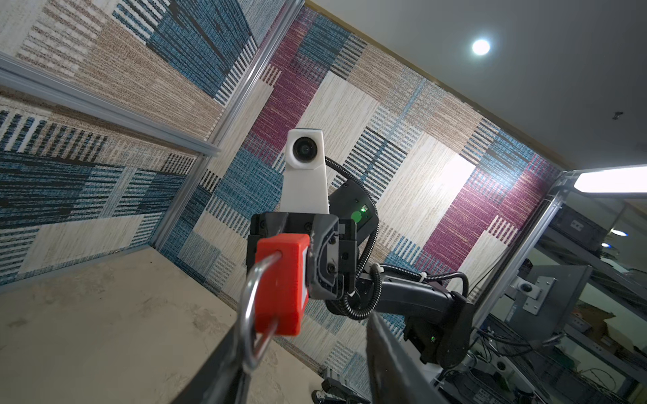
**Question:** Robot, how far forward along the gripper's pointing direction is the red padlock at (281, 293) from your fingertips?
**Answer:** roughly 0.007m

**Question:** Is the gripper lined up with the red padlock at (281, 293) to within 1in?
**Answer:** yep

